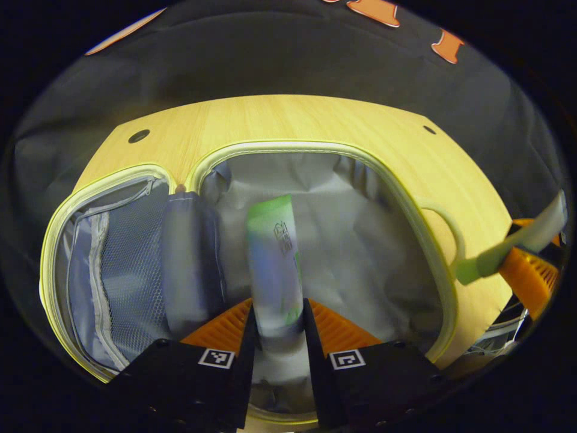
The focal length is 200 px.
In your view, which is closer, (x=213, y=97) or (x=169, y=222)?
(x=169, y=222)

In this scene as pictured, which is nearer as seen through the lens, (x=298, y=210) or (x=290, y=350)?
(x=290, y=350)

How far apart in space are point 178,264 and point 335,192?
0.216 metres

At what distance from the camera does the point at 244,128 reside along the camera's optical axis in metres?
0.357

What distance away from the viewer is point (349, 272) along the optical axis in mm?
210

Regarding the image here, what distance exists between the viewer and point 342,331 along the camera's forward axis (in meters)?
0.089

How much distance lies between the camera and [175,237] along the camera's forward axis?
0.449 ft

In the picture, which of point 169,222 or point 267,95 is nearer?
point 169,222

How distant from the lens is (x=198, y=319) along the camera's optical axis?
0.356 feet

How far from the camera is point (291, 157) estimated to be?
22.8 centimetres

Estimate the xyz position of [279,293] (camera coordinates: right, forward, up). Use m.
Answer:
(-0.005, 0.112, -0.055)

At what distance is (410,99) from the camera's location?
49.1 cm

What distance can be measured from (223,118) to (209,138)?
87mm

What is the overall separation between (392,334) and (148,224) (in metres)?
0.339

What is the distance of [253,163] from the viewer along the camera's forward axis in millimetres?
225

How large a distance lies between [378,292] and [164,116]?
23.63 inches

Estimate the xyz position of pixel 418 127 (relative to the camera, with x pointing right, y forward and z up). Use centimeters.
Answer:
(46.7, 50.1, 36.0)
